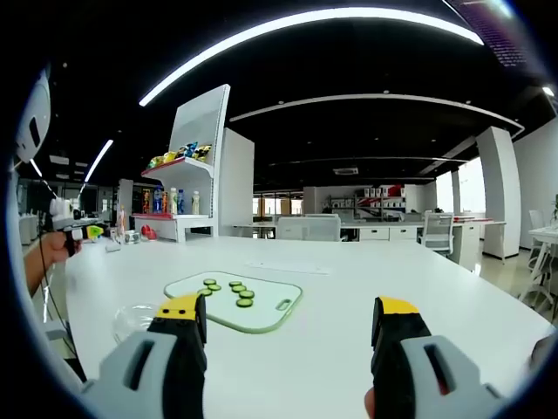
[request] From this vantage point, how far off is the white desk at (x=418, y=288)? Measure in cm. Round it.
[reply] about 32 centimetres
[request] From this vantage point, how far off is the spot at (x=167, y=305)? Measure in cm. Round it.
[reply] about 8 centimetres
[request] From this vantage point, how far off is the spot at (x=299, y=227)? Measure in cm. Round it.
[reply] about 124 centimetres
